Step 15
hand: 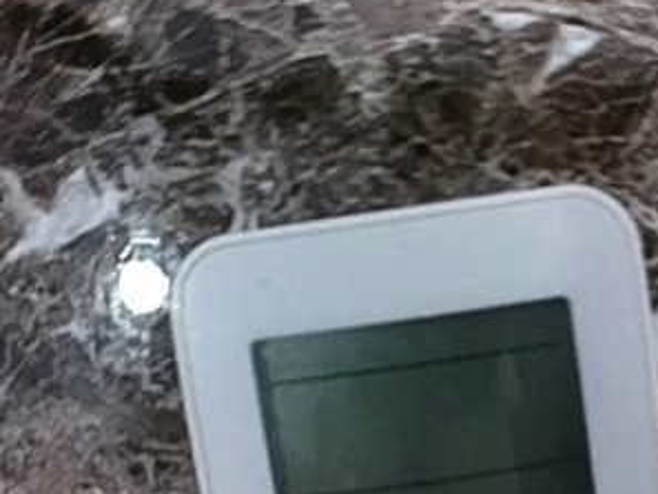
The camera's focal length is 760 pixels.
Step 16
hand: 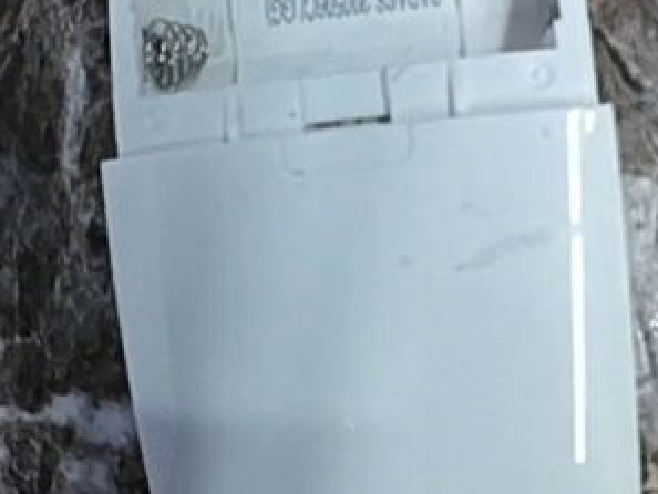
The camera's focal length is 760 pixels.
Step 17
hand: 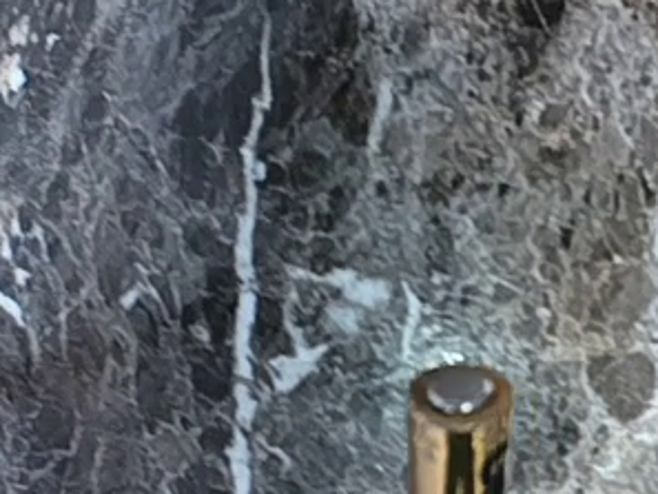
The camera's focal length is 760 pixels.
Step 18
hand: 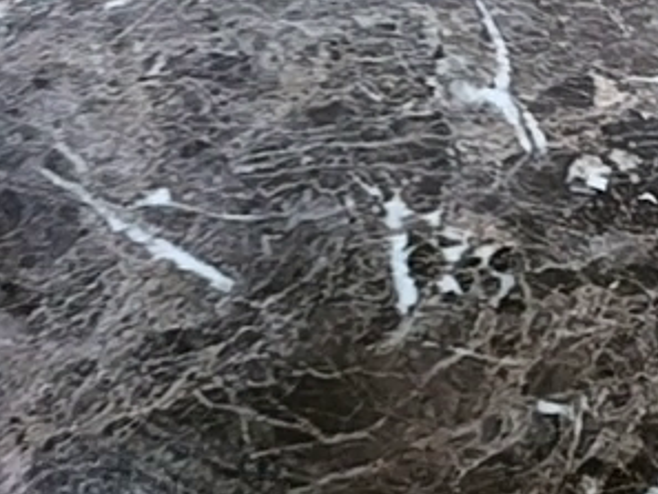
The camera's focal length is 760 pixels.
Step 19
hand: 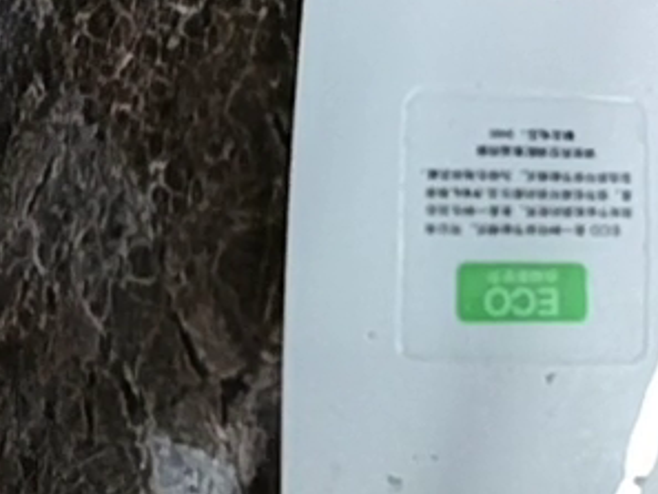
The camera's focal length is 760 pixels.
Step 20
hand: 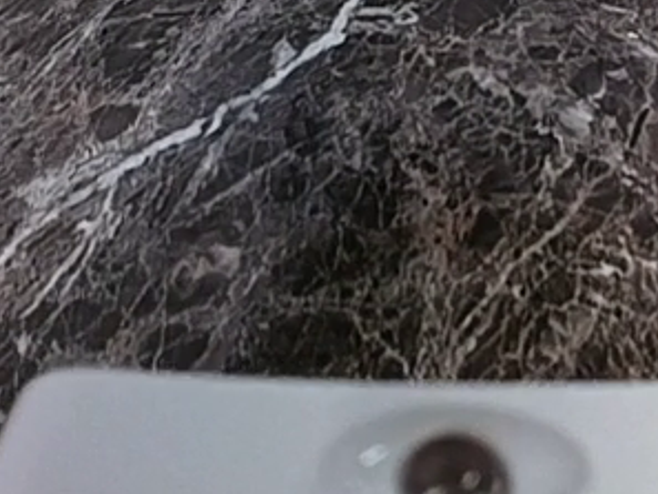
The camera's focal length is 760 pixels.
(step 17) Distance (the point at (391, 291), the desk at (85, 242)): 9.9 cm.
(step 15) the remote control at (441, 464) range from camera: 8.3 cm.
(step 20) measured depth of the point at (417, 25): 24.2 cm.
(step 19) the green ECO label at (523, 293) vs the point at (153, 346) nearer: The green ECO label at (523, 293).
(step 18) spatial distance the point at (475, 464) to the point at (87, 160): 16.3 cm.
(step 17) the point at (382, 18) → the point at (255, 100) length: 3.9 cm.
